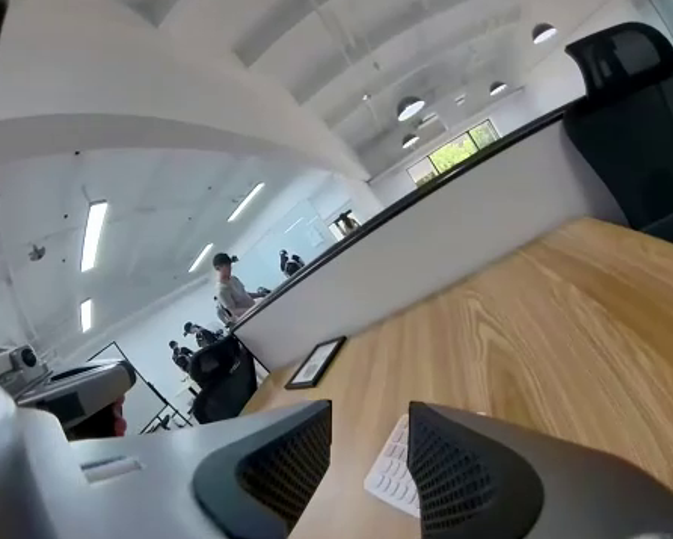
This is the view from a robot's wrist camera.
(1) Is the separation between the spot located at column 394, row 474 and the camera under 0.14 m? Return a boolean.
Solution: false
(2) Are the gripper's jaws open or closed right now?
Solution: The gripper is open, with a gap between its two jaws.
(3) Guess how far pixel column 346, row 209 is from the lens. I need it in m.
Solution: Its depth is about 5.31 m.
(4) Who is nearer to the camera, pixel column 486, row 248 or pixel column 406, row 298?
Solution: That's pixel column 486, row 248.
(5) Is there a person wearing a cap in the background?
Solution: Yes, there is.
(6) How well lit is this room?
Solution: Brightly lit.
